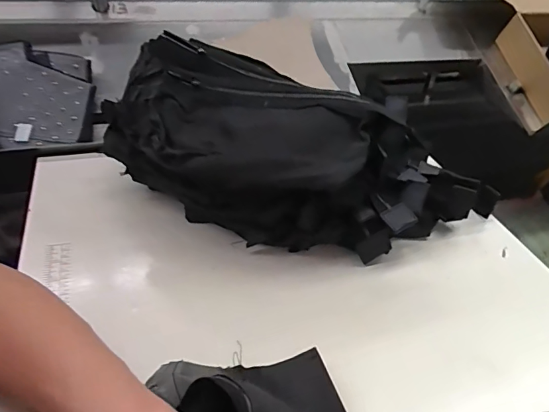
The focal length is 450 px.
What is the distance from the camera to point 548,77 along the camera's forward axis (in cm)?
99.4

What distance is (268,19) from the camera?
96.4cm

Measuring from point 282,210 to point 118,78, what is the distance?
0.518 metres

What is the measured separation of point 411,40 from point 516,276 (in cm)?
80.5

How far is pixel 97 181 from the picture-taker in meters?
0.558

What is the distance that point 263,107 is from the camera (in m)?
0.474

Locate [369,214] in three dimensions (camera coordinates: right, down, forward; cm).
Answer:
(10.0, 0.9, 47.4)

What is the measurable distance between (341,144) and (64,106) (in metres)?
0.500

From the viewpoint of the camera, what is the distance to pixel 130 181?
0.555m

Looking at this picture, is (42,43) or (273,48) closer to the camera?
(42,43)

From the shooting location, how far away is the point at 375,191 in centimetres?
47.0

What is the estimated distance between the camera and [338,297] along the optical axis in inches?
17.89

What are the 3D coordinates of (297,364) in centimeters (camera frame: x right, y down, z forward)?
(1.8, 12.7, 36.1)

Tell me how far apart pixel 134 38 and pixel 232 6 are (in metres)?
0.219

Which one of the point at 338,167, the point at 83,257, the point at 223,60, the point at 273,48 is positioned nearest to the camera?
the point at 338,167

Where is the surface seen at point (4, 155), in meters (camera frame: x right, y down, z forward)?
(-0.341, -0.063, 0.569)

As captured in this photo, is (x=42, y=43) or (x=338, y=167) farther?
(x=42, y=43)

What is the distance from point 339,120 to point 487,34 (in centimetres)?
87.9

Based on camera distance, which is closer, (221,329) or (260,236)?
(221,329)

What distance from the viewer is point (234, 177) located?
0.424 meters

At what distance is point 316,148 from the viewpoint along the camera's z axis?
0.423 metres

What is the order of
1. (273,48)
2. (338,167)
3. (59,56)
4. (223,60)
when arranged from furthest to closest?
(273,48), (59,56), (223,60), (338,167)

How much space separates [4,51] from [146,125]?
18.46 inches
